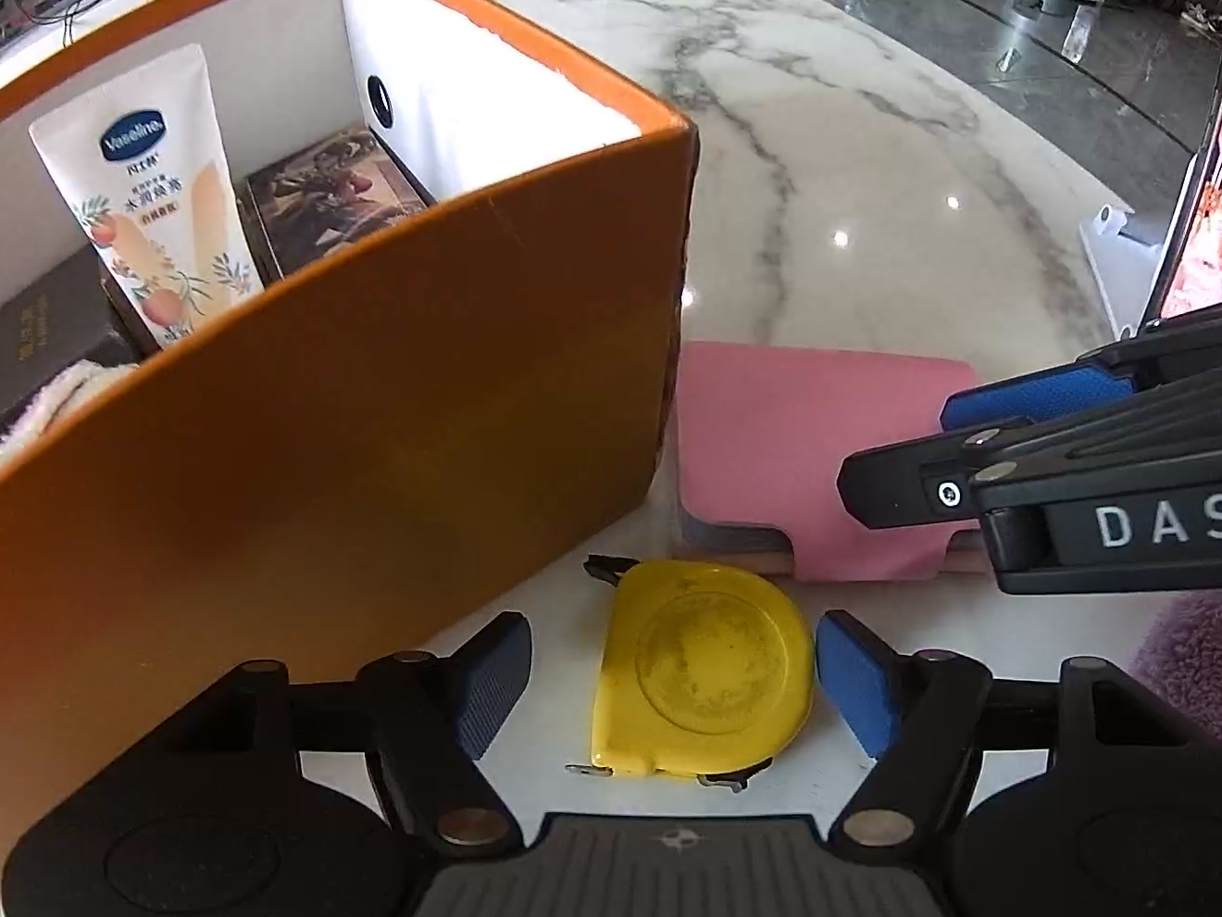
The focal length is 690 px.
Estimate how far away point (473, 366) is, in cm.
10.6
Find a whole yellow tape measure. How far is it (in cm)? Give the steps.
Location: (705, 664)
Edge pixels: (697, 779), (713, 563)
Size in the image = √((713 - 697)² + (779 - 563)²) = 217 px
Physical size ≈ 4.7 cm
Distance from the camera = focal length · physical size / size in the image = 690 · 4.7 / 217 = 14.9 cm
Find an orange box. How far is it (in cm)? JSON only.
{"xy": [353, 435], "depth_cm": 9.8}
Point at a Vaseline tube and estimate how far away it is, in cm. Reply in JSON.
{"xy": [154, 187], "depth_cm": 14.5}
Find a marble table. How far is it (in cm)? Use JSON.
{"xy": [859, 146], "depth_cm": 31.7}
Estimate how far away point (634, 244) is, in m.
0.11
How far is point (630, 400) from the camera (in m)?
0.15
